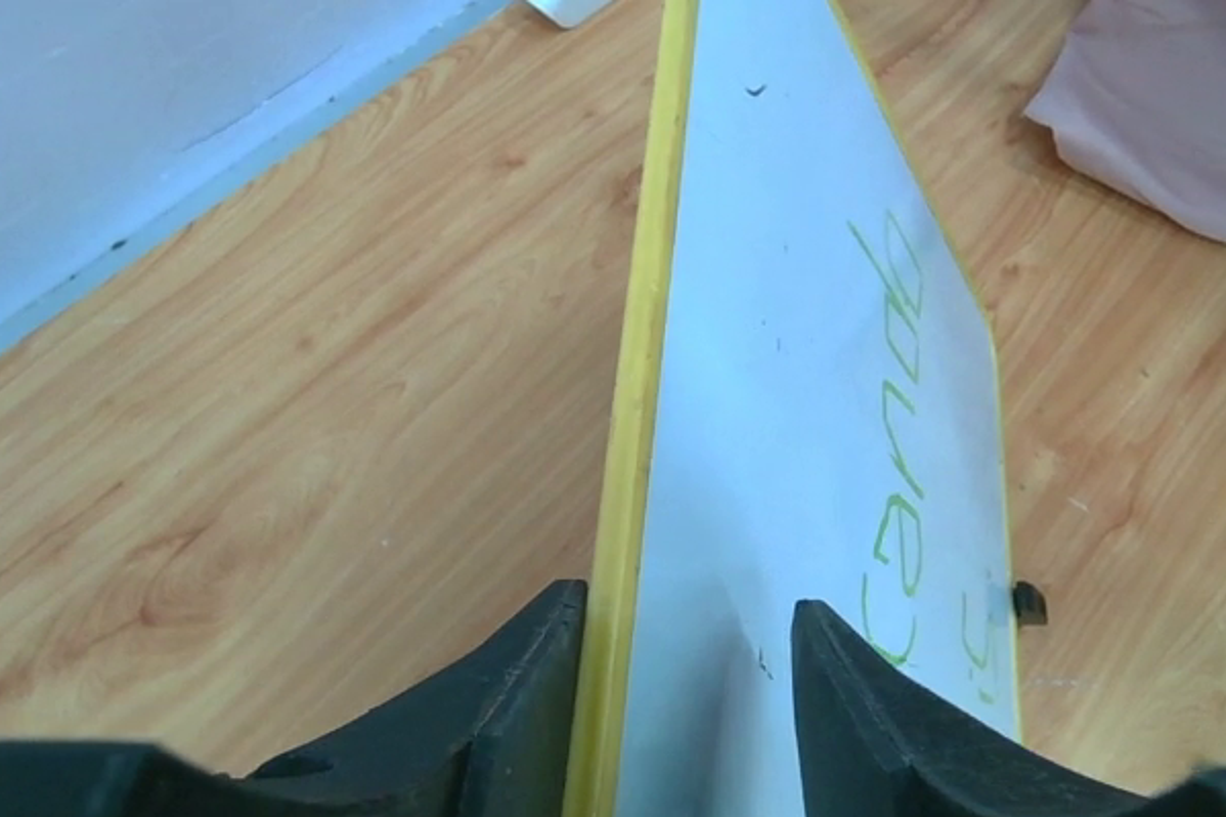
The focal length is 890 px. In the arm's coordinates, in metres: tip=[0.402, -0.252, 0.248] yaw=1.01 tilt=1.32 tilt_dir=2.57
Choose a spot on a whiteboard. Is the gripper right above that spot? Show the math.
Whiteboard: at (825, 461)
Where the gripper would land: (688, 610)
Gap right in the image ≈ 0.034 m
Gap up in the image ≈ 0.055 m
Image right, in the arm's axes = (cos(yaw), sin(yaw)) = (cos(1.01), sin(1.01)) = (0.532, 0.847)
Image up, in the arm's axes = (-sin(yaw), cos(yaw)) = (-0.847, 0.532)
Move = gap right · image right + gap up · image up = 0.034 · (0.532, 0.847) + 0.055 · (-0.847, 0.532) = (-0.028, 0.058) m
New position = tip + move = (0.402, -0.252) + (-0.028, 0.058) = (0.374, -0.194) m
Length of the move = √((-0.028)² + 0.058²) = 0.064 m
Lined up (within 0.02 m)? 0.064 ≥ 0.02, so no
